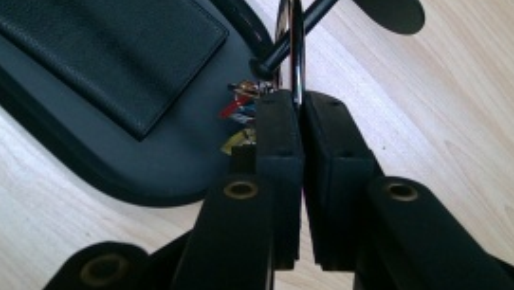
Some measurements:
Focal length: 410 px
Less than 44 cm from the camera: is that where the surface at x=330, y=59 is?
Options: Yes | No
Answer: Yes
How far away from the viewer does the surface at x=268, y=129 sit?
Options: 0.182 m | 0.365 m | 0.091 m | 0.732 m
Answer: 0.091 m
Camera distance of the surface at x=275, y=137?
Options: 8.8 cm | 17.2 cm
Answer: 8.8 cm
